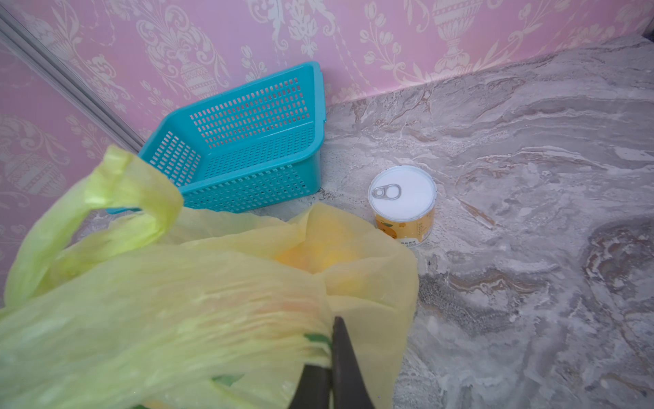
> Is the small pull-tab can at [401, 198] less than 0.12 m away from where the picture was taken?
no
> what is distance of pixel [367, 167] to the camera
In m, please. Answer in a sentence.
I'd estimate 0.384 m.
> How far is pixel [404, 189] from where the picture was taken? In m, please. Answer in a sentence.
Its depth is about 0.263 m.
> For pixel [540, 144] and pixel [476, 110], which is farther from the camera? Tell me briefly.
Farther: pixel [476, 110]
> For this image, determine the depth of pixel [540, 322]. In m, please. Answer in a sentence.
It's roughly 0.213 m from the lens.
